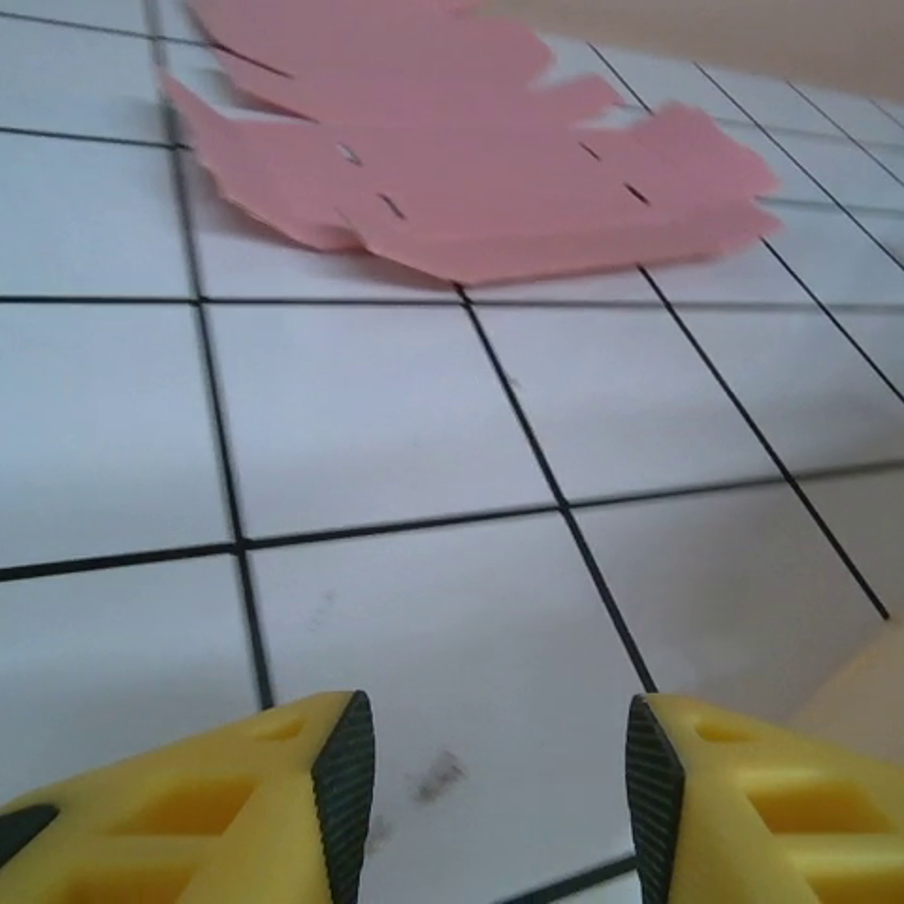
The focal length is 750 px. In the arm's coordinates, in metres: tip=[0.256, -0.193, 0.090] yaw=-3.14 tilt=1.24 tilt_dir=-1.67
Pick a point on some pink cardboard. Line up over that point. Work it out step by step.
Pink cardboard: pixel (324, 98)
Going straight down, the gripper lands at: (374, 894)
Offset right in the image ≈ -0.066 m
Offset up in the image ≈ 0.341 m
Image right, in the arm's axes = (cos(yaw), sin(yaw)) = (cos(-3.14), sin(-3.14)) = (-1.000, -0.002)
Image up, in the arm's axes = (-sin(yaw), cos(yaw)) = (0.002, -1.000)
Move = offset right × image right + offset up × image up = -0.066 × (-1.000, -0.002) + 0.341 × (0.002, -1.000) = (0.067, -0.341) m
Goal = tip + move = (0.256, -0.193) + (0.067, -0.341) = (0.323, -0.534) m
Distance to move = √(0.067² + (-0.341)²) = 0.348 m
Already lined up (within 0.02 m)? 0.348 ≥ 0.02, so no
